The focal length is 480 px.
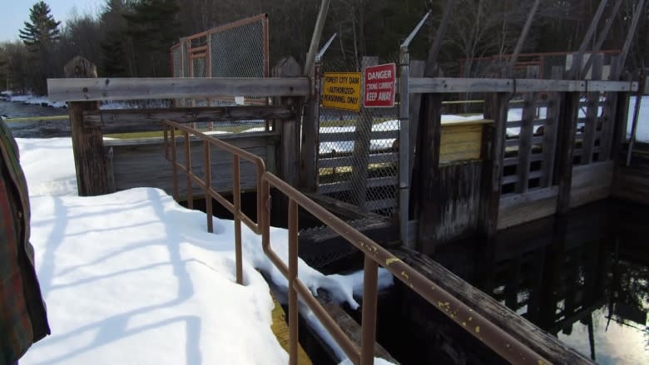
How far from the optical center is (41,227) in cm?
405

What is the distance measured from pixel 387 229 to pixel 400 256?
368 mm

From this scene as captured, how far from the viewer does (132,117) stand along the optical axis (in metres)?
5.74

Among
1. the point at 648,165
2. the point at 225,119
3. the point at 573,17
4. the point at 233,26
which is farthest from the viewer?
the point at 573,17

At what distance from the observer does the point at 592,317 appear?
702 centimetres

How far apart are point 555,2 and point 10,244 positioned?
116 feet

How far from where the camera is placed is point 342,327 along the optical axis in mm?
3771

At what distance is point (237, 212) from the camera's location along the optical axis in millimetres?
3510

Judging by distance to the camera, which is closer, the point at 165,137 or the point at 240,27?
the point at 165,137

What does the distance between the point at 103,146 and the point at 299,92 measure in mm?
2548

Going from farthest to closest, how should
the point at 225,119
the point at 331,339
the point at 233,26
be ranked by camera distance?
the point at 233,26
the point at 225,119
the point at 331,339

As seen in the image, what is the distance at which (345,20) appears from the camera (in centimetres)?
3083

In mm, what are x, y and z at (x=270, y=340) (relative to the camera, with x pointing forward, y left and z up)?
(2895, 327, -963)

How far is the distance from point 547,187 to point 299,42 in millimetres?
25376

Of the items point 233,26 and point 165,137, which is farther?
point 233,26

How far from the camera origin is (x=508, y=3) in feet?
82.8

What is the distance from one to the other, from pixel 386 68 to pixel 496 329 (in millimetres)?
4162

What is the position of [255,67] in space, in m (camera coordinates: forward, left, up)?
(7.45, 1.09, 1.80)

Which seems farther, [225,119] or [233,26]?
[233,26]

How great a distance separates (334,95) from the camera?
6215 mm

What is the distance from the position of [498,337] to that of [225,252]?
3.07 metres

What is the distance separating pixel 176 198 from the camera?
5770mm

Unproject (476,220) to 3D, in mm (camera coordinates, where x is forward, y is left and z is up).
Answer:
(8367, -2673, -674)
